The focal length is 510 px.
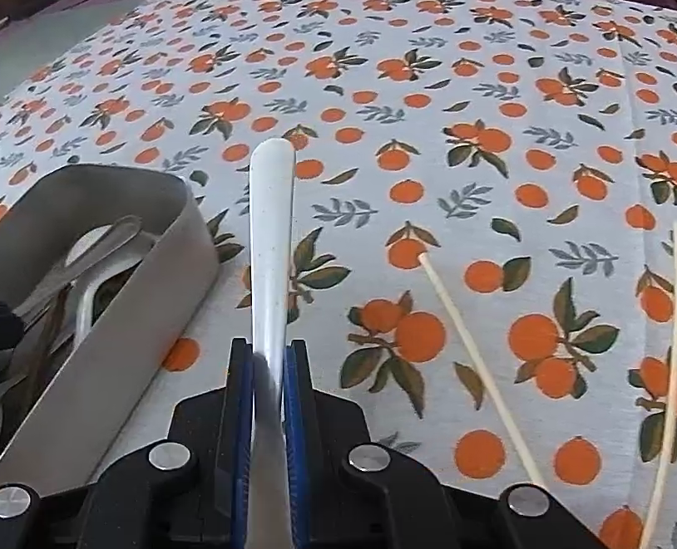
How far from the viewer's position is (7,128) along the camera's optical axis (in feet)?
1.53

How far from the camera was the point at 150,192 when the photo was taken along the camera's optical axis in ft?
0.89

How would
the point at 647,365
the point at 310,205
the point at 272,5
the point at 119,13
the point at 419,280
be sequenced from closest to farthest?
the point at 647,365 → the point at 419,280 → the point at 310,205 → the point at 272,5 → the point at 119,13

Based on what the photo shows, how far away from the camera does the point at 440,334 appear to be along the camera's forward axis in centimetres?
23.4

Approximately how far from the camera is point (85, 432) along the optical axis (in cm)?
19.2

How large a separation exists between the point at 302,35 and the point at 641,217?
1.253 ft

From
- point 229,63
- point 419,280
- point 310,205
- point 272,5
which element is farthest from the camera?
point 272,5

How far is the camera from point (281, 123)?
37.5cm

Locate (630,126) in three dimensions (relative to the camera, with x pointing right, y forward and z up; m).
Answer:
(0.219, 0.322, 0.102)

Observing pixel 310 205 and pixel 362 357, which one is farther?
pixel 310 205

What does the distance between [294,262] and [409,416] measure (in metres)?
0.11

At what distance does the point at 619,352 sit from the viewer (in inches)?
8.33

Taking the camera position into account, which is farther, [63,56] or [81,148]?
[63,56]

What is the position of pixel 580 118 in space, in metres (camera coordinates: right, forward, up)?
(0.181, 0.335, 0.109)

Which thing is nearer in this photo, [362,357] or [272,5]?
[362,357]

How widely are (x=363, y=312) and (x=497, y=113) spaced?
7.79 inches

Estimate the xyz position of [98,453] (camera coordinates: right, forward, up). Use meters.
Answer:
(-0.104, 0.202, -0.083)

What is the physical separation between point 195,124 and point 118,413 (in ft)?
0.85

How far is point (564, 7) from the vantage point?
0.48 m

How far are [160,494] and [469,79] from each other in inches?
15.54

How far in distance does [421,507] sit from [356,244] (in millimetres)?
213

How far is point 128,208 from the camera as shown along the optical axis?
287 millimetres

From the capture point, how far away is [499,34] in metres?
0.44
